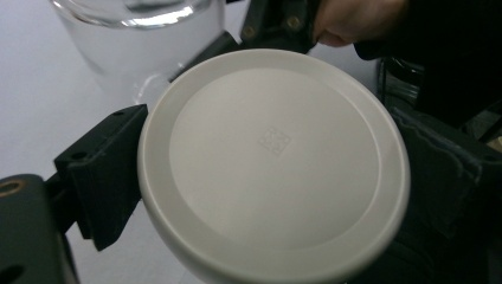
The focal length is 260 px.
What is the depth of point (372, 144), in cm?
7.9
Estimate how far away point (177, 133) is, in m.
0.08
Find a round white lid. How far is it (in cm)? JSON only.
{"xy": [274, 166], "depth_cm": 7.6}
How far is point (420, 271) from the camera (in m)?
0.19
